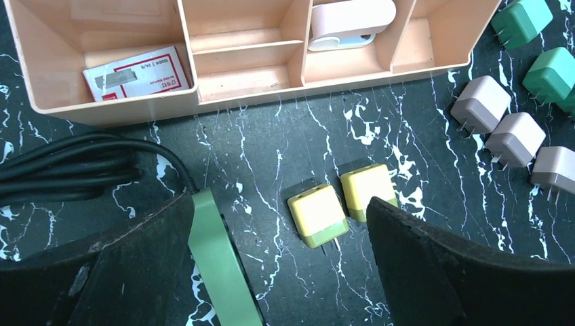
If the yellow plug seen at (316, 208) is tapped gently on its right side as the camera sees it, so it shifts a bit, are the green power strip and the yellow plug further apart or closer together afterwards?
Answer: Closer together.
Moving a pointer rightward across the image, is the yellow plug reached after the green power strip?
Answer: Yes.
